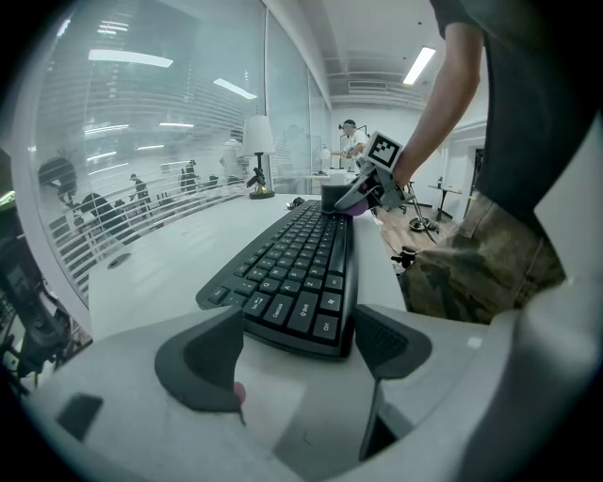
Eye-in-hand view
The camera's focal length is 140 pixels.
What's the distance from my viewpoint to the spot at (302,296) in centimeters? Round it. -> 12 cm
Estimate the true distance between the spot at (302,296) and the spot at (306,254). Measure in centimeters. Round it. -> 6 cm
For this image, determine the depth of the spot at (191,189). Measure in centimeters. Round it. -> 45 cm
